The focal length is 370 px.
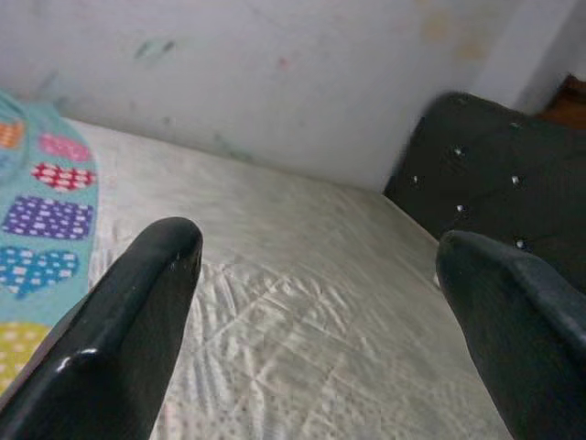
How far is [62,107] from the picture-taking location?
1.187 meters

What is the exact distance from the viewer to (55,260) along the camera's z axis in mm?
623

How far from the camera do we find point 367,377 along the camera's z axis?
0.666 m

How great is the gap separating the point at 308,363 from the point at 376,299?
0.341 metres

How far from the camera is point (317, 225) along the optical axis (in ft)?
3.915

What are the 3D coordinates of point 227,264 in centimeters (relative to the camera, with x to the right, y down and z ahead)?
(-15.1, 9.6, 80.6)

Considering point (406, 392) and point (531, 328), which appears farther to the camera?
point (406, 392)

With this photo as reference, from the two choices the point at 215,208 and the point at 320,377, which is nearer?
the point at 320,377

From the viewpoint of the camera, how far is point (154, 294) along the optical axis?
69 millimetres

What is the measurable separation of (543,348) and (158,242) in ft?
0.252

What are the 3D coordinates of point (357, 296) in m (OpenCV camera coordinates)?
(0.146, 0.185, 0.898)

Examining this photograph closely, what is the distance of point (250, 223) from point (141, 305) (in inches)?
37.72

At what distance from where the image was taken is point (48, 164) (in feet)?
2.858

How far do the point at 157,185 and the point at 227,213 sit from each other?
0.201 metres

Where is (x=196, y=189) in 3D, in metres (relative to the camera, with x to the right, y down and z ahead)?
(-0.291, -0.089, 1.076)

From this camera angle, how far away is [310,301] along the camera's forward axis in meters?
0.806

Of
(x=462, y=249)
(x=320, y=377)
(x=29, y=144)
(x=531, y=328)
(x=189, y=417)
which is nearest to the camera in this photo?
(x=531, y=328)

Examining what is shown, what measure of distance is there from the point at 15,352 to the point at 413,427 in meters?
0.585

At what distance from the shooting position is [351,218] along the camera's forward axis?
1366 millimetres

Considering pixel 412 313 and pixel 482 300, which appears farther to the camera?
pixel 412 313

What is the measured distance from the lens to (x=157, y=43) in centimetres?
119.7

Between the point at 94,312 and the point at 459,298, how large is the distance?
0.079 metres

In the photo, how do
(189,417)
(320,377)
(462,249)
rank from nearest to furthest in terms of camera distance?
(462,249), (189,417), (320,377)
